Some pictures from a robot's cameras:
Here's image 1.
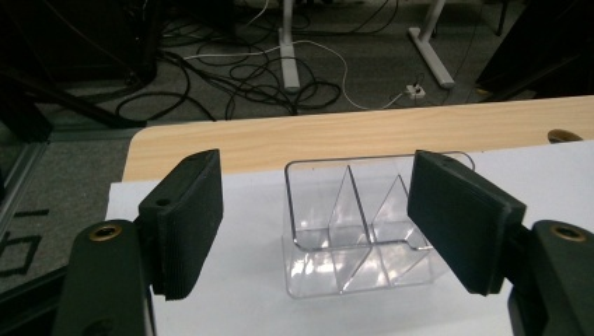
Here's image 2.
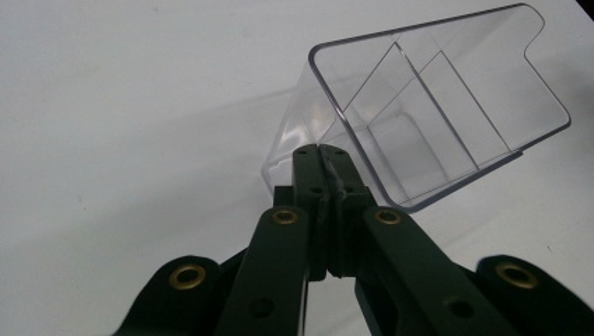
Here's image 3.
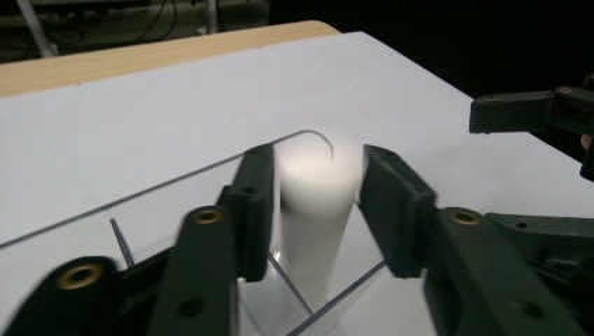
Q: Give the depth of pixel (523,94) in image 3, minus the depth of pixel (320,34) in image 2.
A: -6.3cm.
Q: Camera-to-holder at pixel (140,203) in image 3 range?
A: 21.1cm.
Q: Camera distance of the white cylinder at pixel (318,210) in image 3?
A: 9.6cm.
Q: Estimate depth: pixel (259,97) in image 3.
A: 31.7cm.
